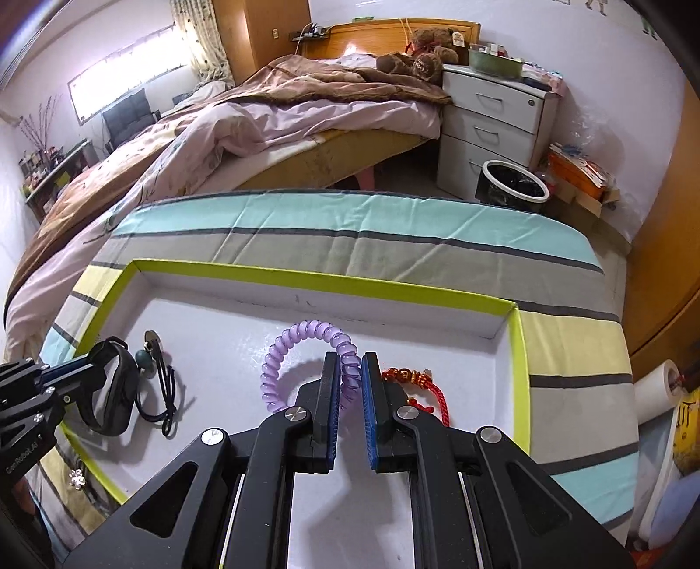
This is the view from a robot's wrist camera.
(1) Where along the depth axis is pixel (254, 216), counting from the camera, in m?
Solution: Approximately 0.230 metres.
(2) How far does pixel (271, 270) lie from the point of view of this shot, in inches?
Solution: It's 5.8 inches away.
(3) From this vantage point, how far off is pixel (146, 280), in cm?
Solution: Pixel (146, 280) sits about 18.6 centimetres away.
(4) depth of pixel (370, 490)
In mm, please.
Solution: I'd say 100 millimetres.
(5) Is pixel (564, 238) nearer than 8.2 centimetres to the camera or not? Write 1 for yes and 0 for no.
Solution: 0
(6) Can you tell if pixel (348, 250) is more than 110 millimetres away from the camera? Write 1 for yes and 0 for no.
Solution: 1
